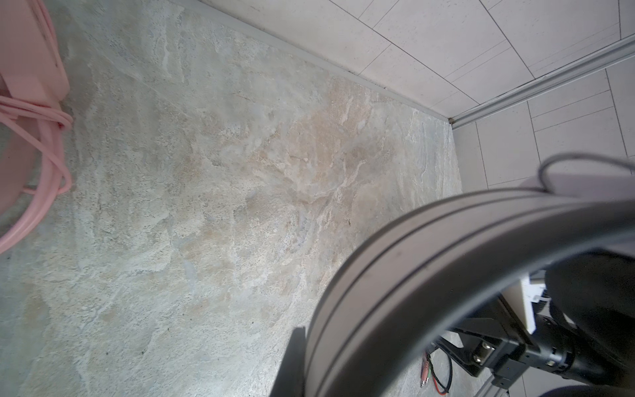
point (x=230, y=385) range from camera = 252 millimetres
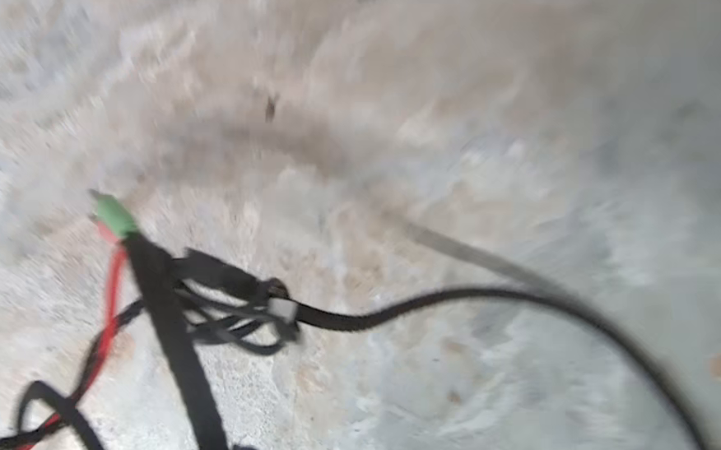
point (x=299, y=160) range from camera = 224 millimetres
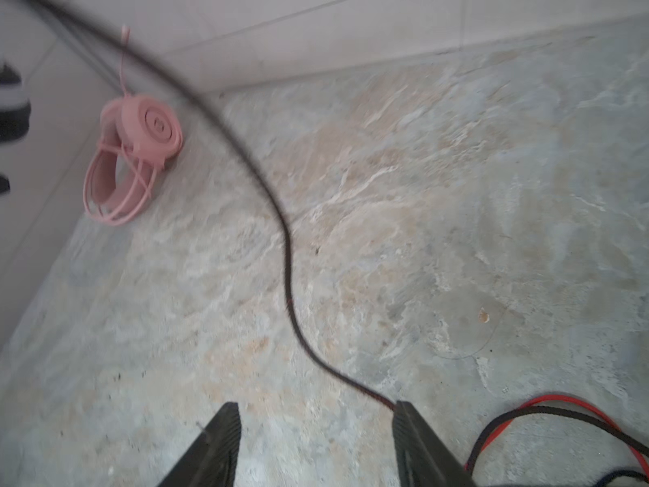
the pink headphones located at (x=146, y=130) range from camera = 466 millimetres
